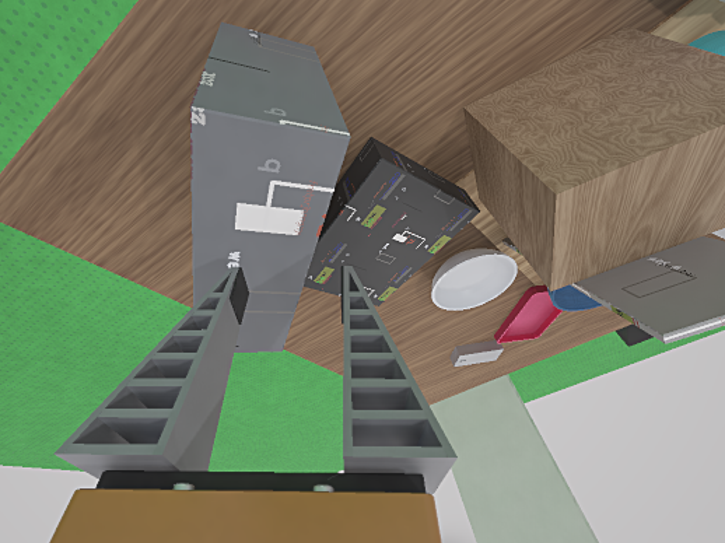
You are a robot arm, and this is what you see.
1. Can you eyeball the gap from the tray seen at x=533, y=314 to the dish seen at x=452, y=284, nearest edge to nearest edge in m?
0.076
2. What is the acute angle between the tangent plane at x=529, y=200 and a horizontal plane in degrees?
90
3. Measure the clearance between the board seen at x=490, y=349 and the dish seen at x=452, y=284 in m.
0.159
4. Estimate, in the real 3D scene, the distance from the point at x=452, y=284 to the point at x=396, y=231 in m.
0.161
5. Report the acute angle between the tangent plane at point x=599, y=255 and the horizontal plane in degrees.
0
